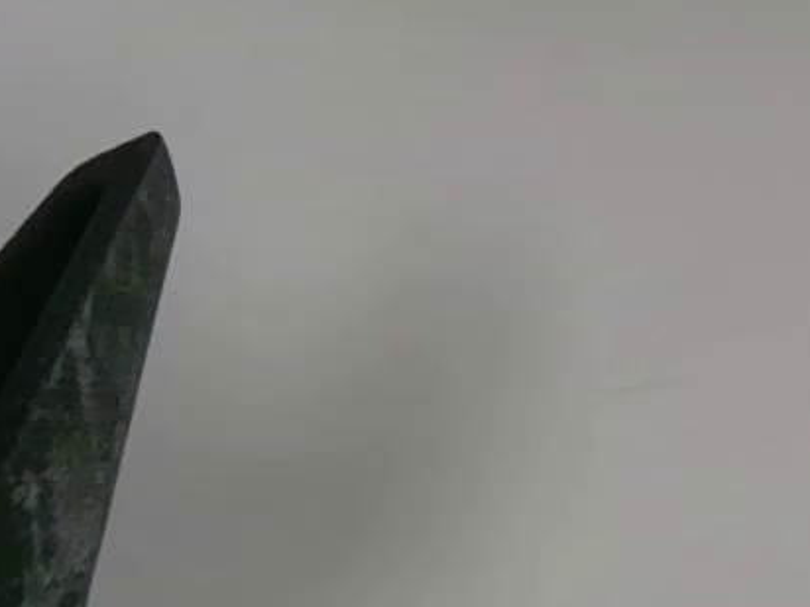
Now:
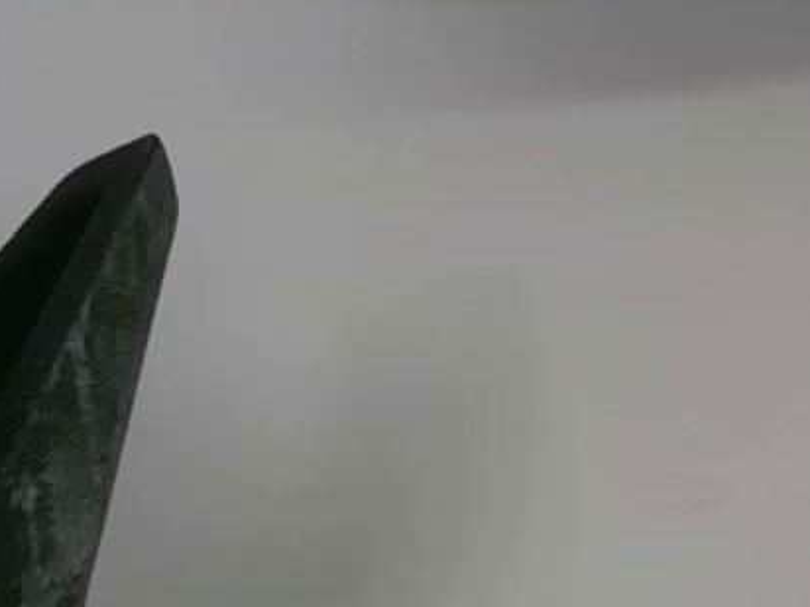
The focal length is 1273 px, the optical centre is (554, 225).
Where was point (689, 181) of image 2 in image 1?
[638, 33]
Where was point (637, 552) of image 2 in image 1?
[579, 441]
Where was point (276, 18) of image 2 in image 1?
out of view
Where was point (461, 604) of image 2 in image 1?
[384, 498]
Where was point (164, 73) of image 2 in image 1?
out of view
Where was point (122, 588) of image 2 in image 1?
hidden
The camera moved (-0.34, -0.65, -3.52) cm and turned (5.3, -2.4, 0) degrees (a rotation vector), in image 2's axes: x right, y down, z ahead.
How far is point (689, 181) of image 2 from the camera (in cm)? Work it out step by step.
Match in image 1: (638, 33)
Lens distortion: small
Without the rotation = (638, 33) rotated by (-5.3, 2.4, 0) degrees = (691, 152)
Disparity in y = 152 − 181 = -29 px
Pixels from centre = 152 − 225 = -73 px
Depth = (focal length × move down − pixels from centre × move ahead) / disparity = (1273 × (-0.65) − (-73) × (-3.52)) / (-29) = (-827.45 − 256.96) / (-29) = -1084.41 / (-29) = 37.4 cm
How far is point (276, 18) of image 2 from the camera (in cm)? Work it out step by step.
Match in image 1: out of view, so can't triangulate
Estimated depth ≈ 41.1 cm
